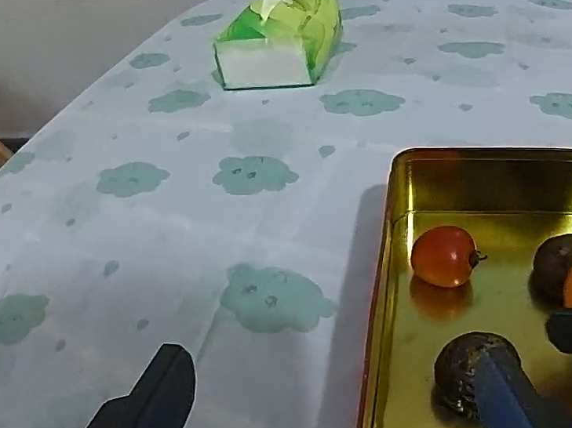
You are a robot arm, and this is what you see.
If the camera can't move and both are equally far away, which of the green tissue box at (284, 48) or the red tomato at (446, 257) would need a more wide-angle setting to fill the picture?
Answer: the green tissue box
If a gripper carried one of them right in front of its camera, which would leave more of the scene visible, the red tomato at (446, 257) or the green tissue box at (284, 48)?
Answer: the red tomato
